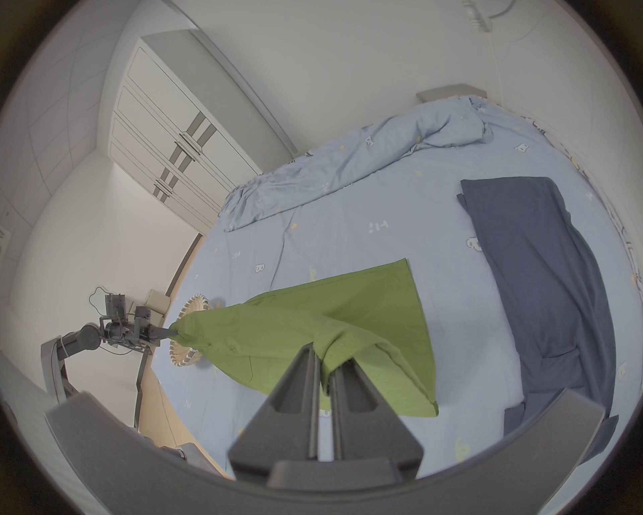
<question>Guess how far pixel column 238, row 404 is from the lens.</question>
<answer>32.5 centimeters</answer>
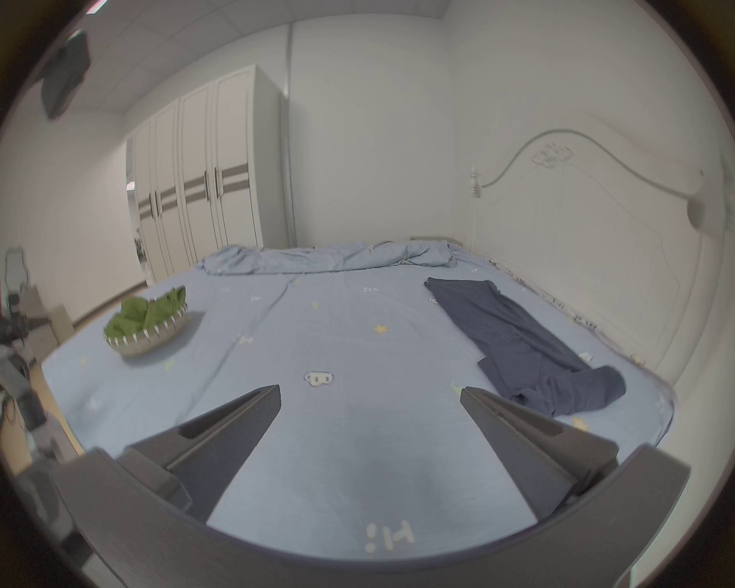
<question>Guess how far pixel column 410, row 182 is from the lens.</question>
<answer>166.8 centimeters</answer>
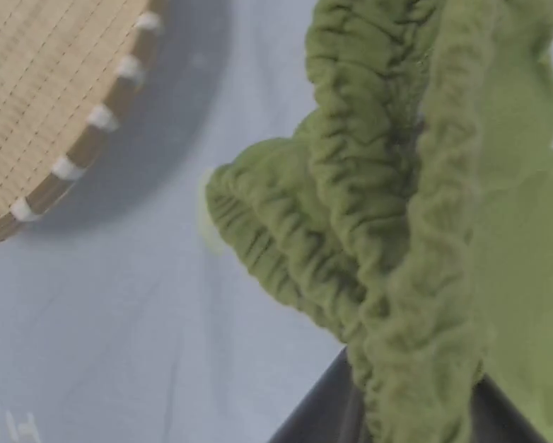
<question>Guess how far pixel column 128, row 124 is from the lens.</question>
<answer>24.8 centimeters</answer>
